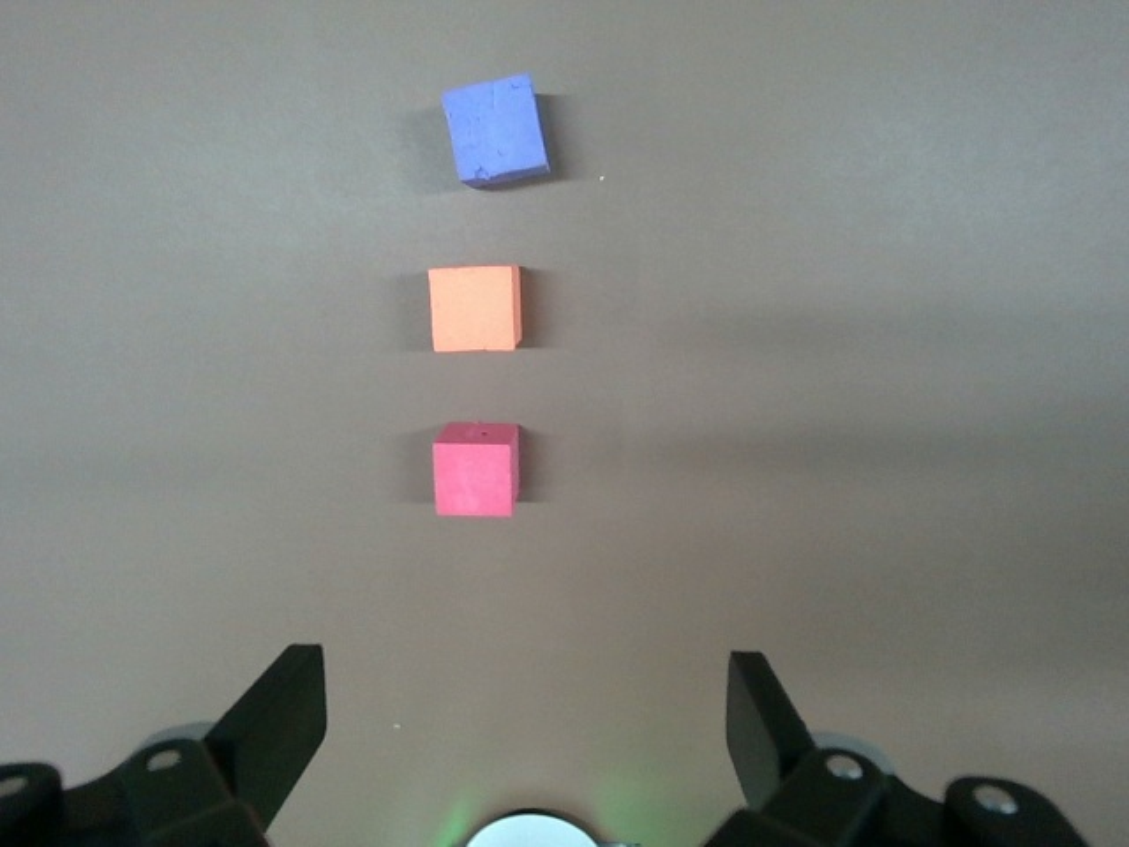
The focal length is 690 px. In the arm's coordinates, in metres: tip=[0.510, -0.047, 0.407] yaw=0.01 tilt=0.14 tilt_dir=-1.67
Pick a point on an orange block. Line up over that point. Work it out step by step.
Orange block: at (477, 300)
Spot straight below the gripper: (565, 393)
Offset right in the image ≈ -0.060 m
Offset up in the image ≈ 0.080 m
Image right, in the arm's axes = (cos(yaw), sin(yaw)) = (cos(0.01), sin(0.01)) = (1.000, 0.010)
Image up, in the arm's axes = (-sin(yaw), cos(yaw)) = (-0.010, 1.000)
Move = offset right · image right + offset up · image up = -0.060 · (1.000, 0.010) + 0.080 · (-0.010, 1.000) = (-0.061, 0.079) m
New position = tip + move = (0.510, -0.047) + (-0.061, 0.079) = (0.449, 0.032) m
Length of the move = √((-0.061)² + 0.079²) = 0.100 m
Lined up before the move (within 0.02 m)? 0.100 ≥ 0.02, so no
